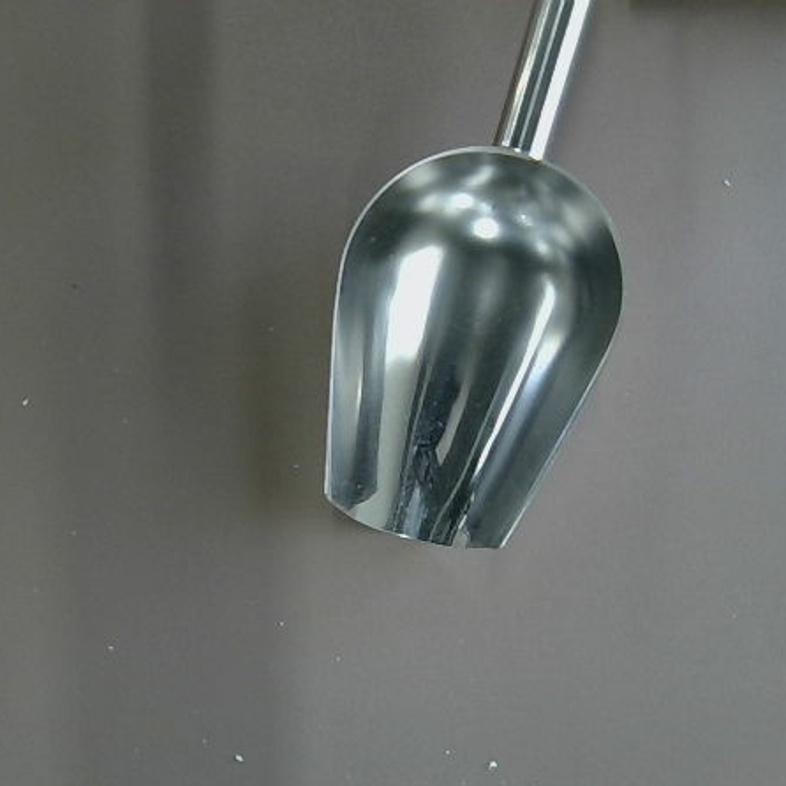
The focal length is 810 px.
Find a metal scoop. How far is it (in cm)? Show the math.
Pixel: (462, 353)
Edge pixels: (340, 262), (620, 279)
Size in the image = sqrt((620 - 340)^2 + (279 - 262)^2) = 281 px
Actual size: about 9.6 cm
Distance = focal length * actual size / size in the image = 810 * 9.6 / 281 = 27.7 cm
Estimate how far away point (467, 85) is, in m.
0.314
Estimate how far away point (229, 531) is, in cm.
32.8
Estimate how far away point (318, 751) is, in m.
0.335
